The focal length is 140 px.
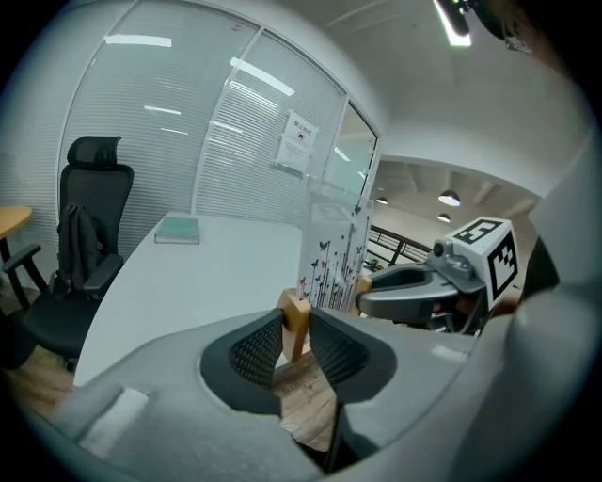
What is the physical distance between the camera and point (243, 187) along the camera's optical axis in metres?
0.978

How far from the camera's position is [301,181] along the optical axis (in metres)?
1.254

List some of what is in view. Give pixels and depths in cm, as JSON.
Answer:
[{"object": "card", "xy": [334, 253], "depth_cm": 11.6}]

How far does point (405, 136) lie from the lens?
1531mm

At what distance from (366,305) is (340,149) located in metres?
1.711

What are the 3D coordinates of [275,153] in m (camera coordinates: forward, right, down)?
(1.013, -0.190, -0.674)

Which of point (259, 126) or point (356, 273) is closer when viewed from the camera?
point (356, 273)

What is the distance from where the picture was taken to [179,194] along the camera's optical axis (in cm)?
73.4

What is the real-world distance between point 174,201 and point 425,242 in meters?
6.103

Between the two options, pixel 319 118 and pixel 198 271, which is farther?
pixel 319 118

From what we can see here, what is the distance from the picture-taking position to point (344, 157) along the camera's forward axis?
1.492 meters

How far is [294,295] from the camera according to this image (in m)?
0.110

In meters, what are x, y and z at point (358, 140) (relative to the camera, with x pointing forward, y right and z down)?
(1.551, 0.774, -1.285)

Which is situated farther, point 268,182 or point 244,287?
point 268,182

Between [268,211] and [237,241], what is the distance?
59.5 centimetres

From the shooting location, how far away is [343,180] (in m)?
1.628

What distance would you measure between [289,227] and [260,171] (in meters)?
0.515

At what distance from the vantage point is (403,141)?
5.161 feet
